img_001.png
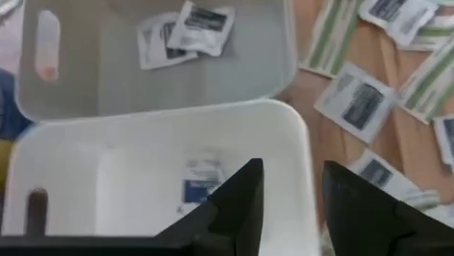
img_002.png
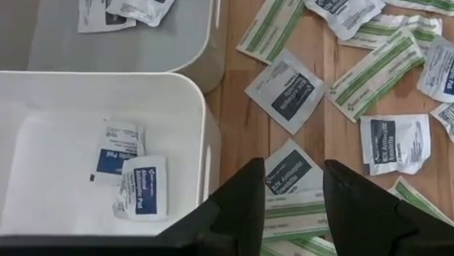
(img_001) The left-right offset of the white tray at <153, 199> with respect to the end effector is 110 mm left.
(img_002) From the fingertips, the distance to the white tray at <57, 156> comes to 241 mm.
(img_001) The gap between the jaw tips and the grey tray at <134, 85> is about 231 mm.
